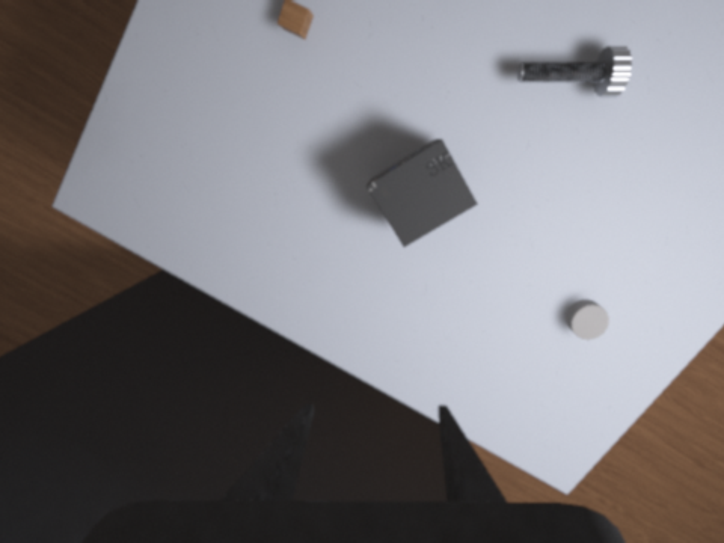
### does the spot at pixel (717, 527) sit further than 30 inches away from the lens
1: No 2: Yes
2

### What's the straight distance from the spot at pixel (671, 255) over to the cylinder at (587, 319)?
1: 9.4 inches 2: 5.0 inches 3: 17.5 inches 4: 2.7 inches
2

### How much distance separates the camera from the box at (421, 192)?
1: 16.0 inches 2: 27.7 inches 3: 9.2 inches 4: 48.0 inches
1

